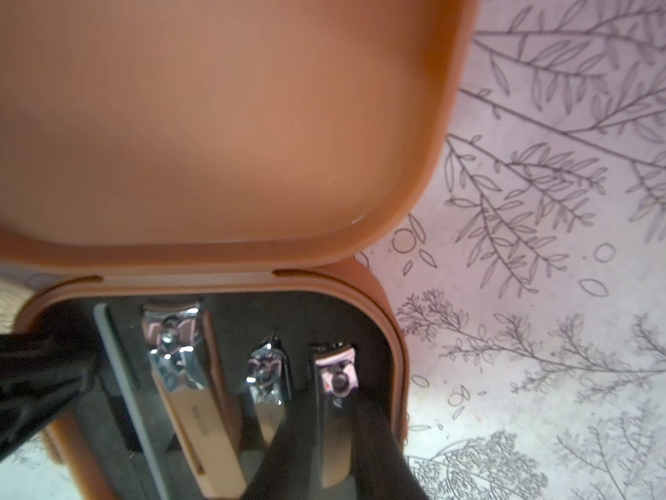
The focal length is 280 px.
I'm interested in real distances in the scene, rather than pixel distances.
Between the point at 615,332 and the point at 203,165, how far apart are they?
142mm

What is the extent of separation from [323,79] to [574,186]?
0.08 metres

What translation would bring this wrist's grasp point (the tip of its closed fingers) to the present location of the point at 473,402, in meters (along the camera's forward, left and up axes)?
(0.012, -0.053, -0.005)

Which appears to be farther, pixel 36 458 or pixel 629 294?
pixel 36 458

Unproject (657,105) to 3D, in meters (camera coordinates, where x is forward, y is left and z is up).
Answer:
(0.073, -0.085, 0.035)

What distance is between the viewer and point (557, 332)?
9.7 centimetres

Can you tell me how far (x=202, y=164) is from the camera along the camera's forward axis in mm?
72

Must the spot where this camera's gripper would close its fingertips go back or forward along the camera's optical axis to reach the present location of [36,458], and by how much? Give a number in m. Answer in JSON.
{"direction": "forward", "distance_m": 0.022}

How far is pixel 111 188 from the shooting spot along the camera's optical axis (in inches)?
2.94

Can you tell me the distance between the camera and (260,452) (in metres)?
0.10

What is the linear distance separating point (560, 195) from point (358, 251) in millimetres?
61

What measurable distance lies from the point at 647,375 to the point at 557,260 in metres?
0.06

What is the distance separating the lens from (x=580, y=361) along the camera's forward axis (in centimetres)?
10.2

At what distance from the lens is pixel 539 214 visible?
0.08 meters

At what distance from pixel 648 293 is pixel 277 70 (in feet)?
0.43

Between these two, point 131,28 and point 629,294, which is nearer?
point 131,28

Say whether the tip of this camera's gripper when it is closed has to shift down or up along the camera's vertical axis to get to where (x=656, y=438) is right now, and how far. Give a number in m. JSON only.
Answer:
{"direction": "down", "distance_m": 0.022}

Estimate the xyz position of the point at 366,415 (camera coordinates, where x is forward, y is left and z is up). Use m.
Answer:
(0.081, -0.010, -0.044)

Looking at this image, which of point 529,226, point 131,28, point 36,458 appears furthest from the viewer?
point 36,458

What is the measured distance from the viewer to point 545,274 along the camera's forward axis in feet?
0.29

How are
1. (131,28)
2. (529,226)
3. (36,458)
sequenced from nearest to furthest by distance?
(131,28), (529,226), (36,458)

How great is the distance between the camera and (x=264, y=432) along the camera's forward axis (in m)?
0.09

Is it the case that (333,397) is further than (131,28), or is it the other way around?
(333,397)

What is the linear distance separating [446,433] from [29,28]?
0.17 metres

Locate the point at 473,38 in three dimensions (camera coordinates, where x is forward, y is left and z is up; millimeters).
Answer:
(67, -34, 48)

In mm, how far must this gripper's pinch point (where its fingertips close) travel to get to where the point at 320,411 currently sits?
10

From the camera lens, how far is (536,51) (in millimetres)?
69
